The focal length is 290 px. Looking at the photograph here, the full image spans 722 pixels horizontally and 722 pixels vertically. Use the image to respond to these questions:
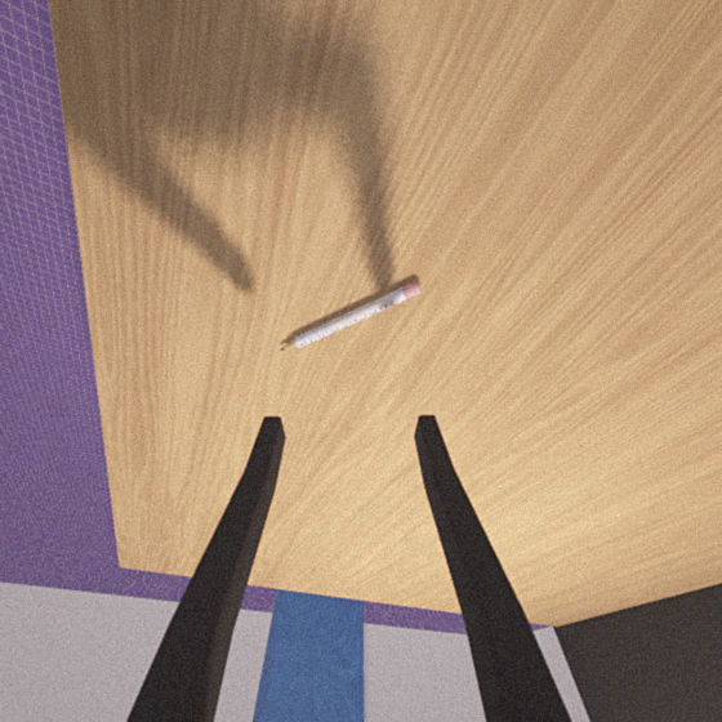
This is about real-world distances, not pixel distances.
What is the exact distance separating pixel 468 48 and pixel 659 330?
209mm

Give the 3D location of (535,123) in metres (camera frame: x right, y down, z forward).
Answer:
(0.079, -0.108, 0.132)

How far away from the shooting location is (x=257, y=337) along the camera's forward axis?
0.202 meters

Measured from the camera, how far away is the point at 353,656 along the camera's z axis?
181.8cm

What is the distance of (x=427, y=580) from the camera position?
51.7 cm

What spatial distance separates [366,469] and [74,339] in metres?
1.365

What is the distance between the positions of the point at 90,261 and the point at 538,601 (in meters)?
0.871

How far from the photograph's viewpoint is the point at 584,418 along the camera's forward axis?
0.831 feet

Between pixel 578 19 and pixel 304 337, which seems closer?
pixel 578 19

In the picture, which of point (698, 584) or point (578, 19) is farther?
point (698, 584)

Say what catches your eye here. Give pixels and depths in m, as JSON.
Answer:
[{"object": "pen", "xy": [356, 315], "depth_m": 0.183}]

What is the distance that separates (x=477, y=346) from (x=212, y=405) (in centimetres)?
21.7

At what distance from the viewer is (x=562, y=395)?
236 mm

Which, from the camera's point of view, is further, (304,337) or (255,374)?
(255,374)

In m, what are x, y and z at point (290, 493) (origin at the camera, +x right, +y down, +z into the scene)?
(-0.080, 0.151, 0.332)

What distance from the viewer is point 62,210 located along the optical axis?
32.61 inches

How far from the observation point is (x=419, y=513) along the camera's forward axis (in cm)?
36.2

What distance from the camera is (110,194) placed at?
0.149m
